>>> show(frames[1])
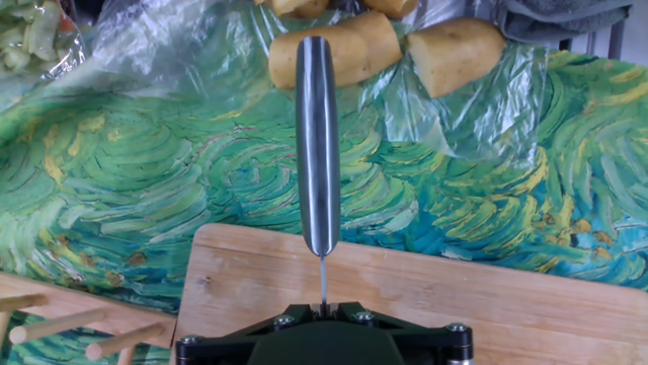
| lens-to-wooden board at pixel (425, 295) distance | 32.8 cm. |
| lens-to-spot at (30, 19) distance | 33.0 cm. |
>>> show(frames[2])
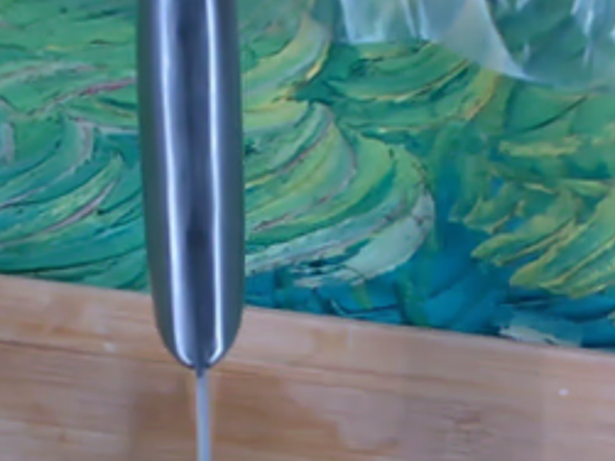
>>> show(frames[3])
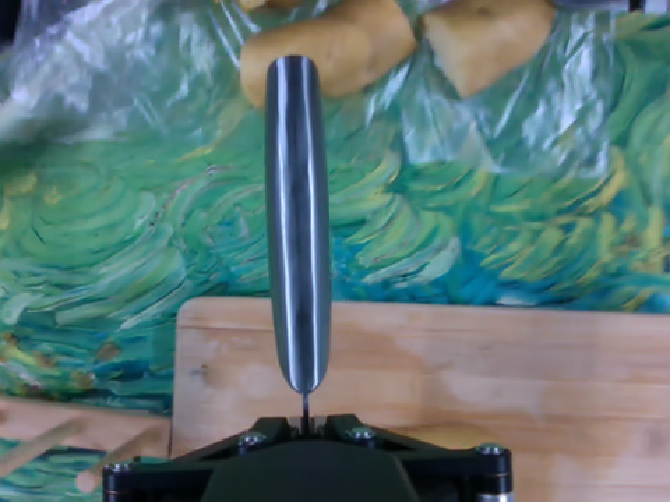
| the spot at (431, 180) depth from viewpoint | 38.3 cm. |
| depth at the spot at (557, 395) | 36.1 cm. |
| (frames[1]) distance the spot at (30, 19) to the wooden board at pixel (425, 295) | 34.7 cm. |
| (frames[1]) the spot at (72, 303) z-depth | 33.0 cm. |
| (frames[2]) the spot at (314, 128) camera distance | 33.5 cm. |
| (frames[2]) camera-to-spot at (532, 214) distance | 33.3 cm. |
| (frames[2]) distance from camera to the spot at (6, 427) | 29.8 cm. |
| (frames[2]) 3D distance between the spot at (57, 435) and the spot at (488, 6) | 17.8 cm. |
